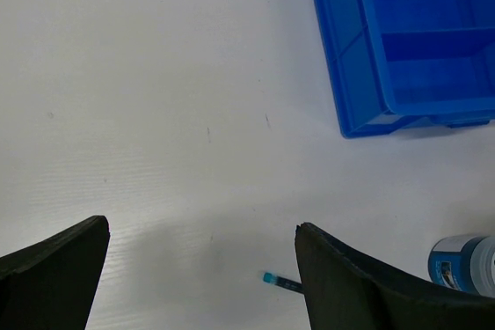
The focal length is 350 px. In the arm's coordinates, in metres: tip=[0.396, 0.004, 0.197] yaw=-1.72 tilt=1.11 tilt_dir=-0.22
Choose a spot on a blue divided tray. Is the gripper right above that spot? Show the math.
Blue divided tray: at (410, 38)
Where the gripper would land: (179, 248)
Offset right in the image ≈ 0.226 m
Offset up in the image ≈ 0.213 m
Image right, in the arm's axes = (cos(yaw), sin(yaw)) = (cos(-1.72), sin(-1.72)) = (-0.149, -0.989)
Image up, in the arm's axes = (-sin(yaw), cos(yaw)) = (0.989, -0.149)
Move = offset right × image right + offset up × image up = 0.226 × (-0.149, -0.989) + 0.213 × (0.989, -0.149) = (0.177, -0.255) m
Target = tip + move = (0.396, 0.004) + (0.177, -0.255) = (0.573, -0.251) m
Length of the move = √(0.177² + (-0.255)²) = 0.310 m
Lined up (within 0.02 m)? 0.310 ≥ 0.02, so no
